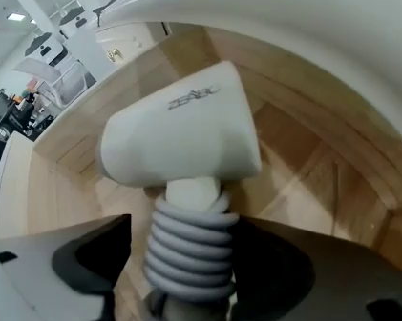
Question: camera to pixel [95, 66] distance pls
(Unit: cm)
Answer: about 77.2 centimeters

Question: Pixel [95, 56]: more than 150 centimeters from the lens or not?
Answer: no

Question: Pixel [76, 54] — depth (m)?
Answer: about 0.626 meters

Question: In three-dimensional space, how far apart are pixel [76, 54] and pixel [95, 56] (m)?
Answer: about 0.144 meters

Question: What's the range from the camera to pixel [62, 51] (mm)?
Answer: about 1128 millimeters

